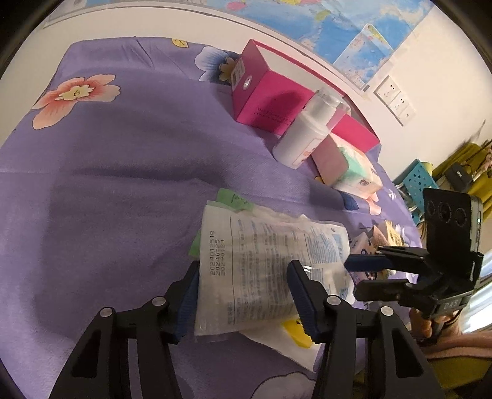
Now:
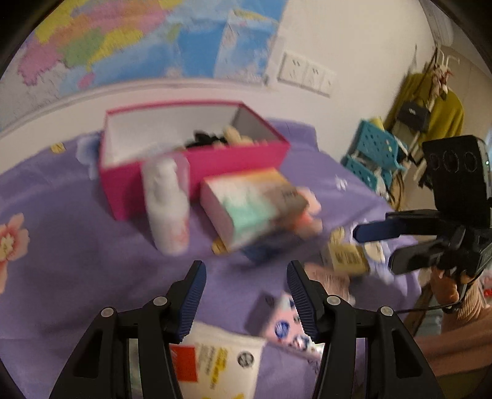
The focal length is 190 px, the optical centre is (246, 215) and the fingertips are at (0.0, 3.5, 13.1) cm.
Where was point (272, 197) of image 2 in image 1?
[366, 167]
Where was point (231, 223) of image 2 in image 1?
[346, 164]
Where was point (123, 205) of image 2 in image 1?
[257, 109]
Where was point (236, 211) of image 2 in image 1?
[350, 158]
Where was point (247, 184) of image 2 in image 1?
[353, 149]
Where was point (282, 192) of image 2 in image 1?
[370, 168]
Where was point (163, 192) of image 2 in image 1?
[326, 112]
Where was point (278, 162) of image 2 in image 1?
[366, 150]
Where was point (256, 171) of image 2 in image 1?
[353, 146]
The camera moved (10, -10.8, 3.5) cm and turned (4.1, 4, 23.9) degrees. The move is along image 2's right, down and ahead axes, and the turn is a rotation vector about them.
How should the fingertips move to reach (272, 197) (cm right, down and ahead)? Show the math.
In image 1: (366, 167)
Lens distortion: too large to triangulate
Estimated depth ≈ 24.6 cm
Right of the camera = (x − centre x) × depth / focal length = (272 − 246) × 24.6 / 190 = 3.4 cm
Down from the camera = (y − centre y) × depth / focal length = (197 − 215) × 24.6 / 190 = -2.3 cm
Offset = (right, down, depth) − fingertips = (3.4, -2.3, 24.6) − (0.0, 3.5, 13.1) = (3.4, -5.8, 11.5) cm
Between the fingers? no
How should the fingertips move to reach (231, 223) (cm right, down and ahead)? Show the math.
In image 1: (346, 164)
Lens distortion: too large to triangulate
Estimated depth ≈ 20.9 cm
Right of the camera = (x − centre x) × depth / focal length = (231 − 246) × 20.9 / 190 = -1.6 cm
Down from the camera = (y − centre y) × depth / focal length = (223 − 215) × 20.9 / 190 = 0.9 cm
Offset = (right, down, depth) − fingertips = (-1.6, 0.9, 20.9) − (0.0, 3.5, 13.1) = (-1.6, -2.6, 7.8) cm
Between the fingers? no
